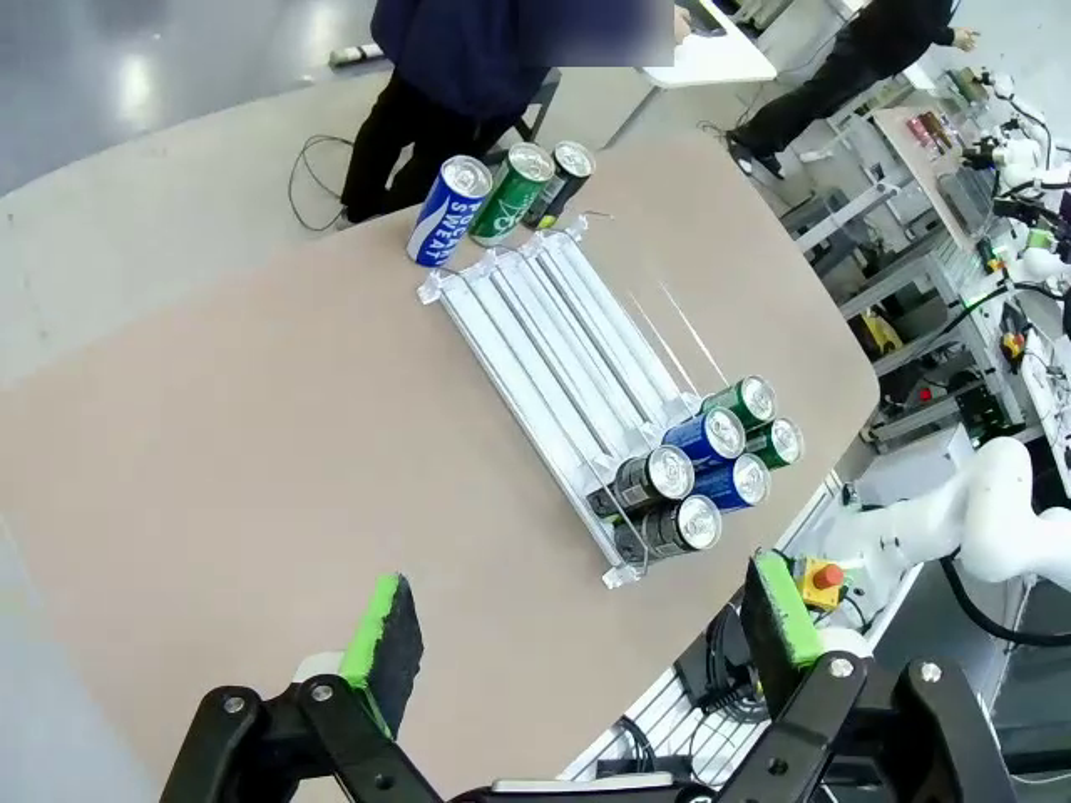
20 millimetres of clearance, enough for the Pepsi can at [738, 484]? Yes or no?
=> no
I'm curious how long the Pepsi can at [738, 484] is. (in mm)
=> It's about 66 millimetres long.
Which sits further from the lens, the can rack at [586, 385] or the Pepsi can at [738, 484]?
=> The can rack is further.
